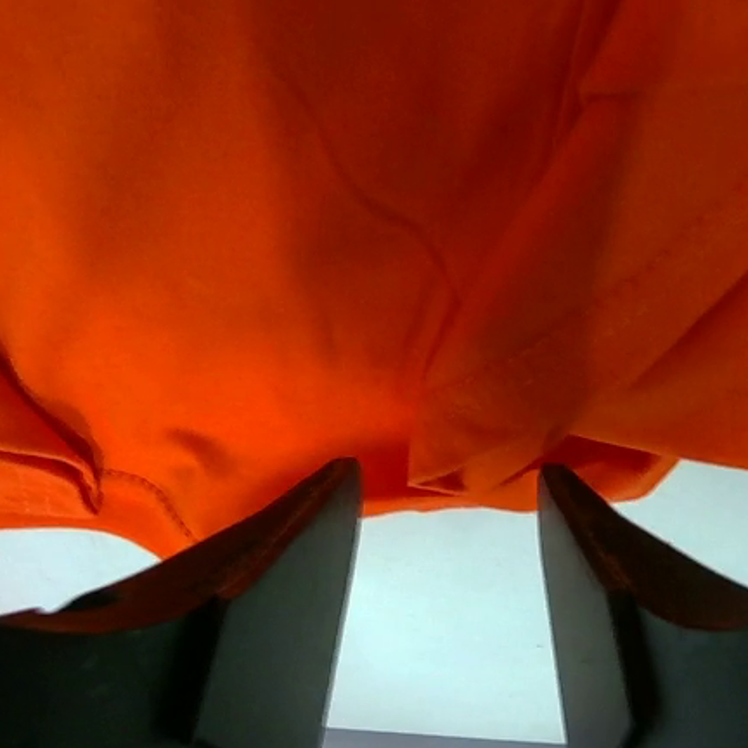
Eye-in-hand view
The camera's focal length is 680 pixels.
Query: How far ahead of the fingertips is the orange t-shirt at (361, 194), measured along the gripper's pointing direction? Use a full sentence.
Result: Measured along the approach axis, the fingertips are short of the orange t-shirt at (361, 194) by 2.6 cm.
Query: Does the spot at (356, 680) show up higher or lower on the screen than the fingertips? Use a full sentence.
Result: The spot at (356, 680) is lower in the image.
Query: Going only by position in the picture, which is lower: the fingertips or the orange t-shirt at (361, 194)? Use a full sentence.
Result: In the picture, the fingertips appear lower than the orange t-shirt at (361, 194).
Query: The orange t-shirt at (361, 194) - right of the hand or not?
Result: No
